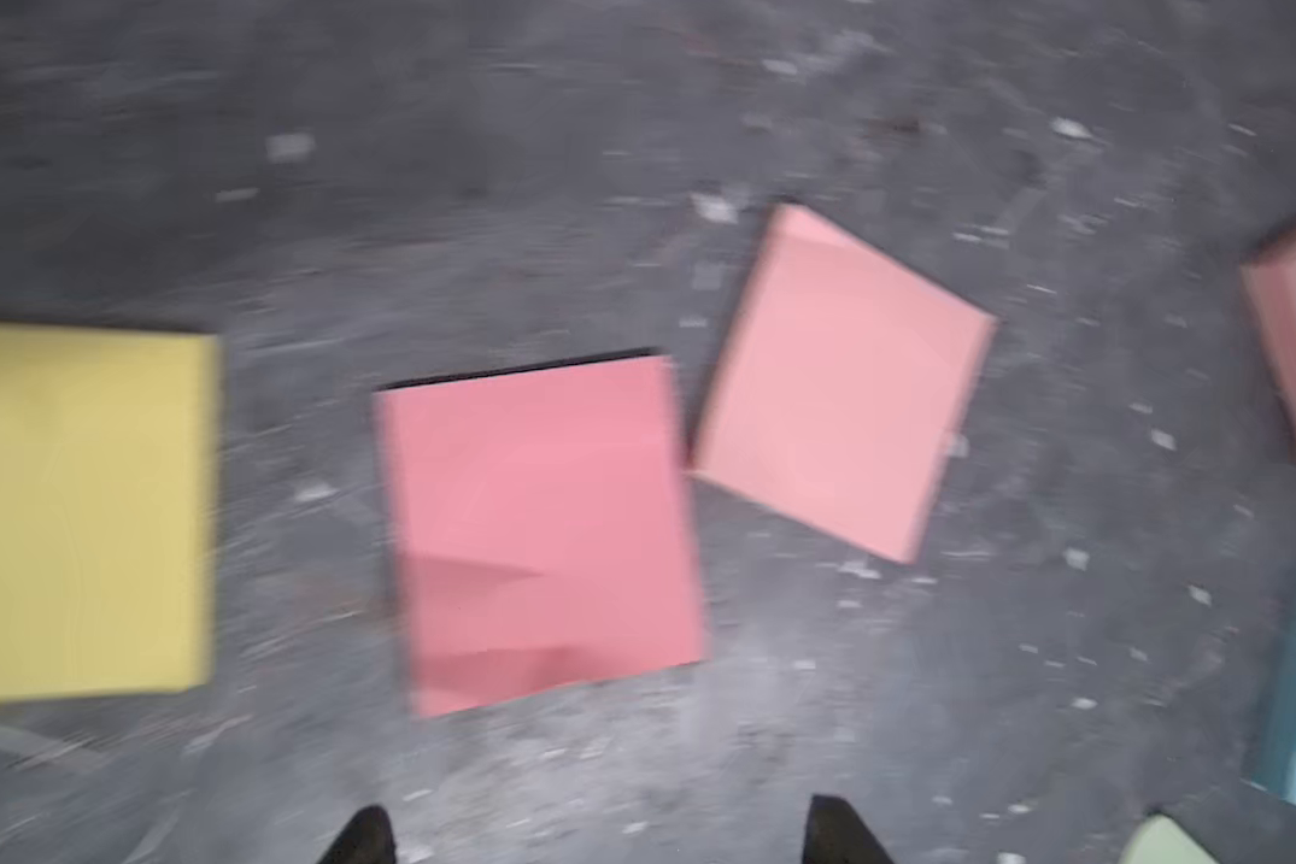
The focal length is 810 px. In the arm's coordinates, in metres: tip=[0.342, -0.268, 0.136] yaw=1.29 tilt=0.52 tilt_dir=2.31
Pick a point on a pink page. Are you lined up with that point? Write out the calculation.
Pink page: pixel (534, 471)
Spot straight below the gripper: (470, 604)
Error right in the picture ≈ 0.017 m
Error up in the picture ≈ 0.031 m
Picture right, in the arm's axes = (cos(yaw), sin(yaw)) = (cos(1.29), sin(1.29)) = (0.277, 0.961)
Picture up, in the arm's axes = (-sin(yaw), cos(yaw)) = (-0.961, 0.277)
Move = error right * picture right + error up * picture up = 0.017 * (0.277, 0.961) + 0.031 * (-0.961, 0.277) = (-0.025, 0.025) m
Target = tip + move = (0.342, -0.268) + (-0.025, 0.025) = (0.317, -0.243) m
Length of the move = sqrt((-0.025)^2 + 0.025^2) = 0.035 m
Lined up (within 0.02 m)? 0.035 >= 0.02, so no
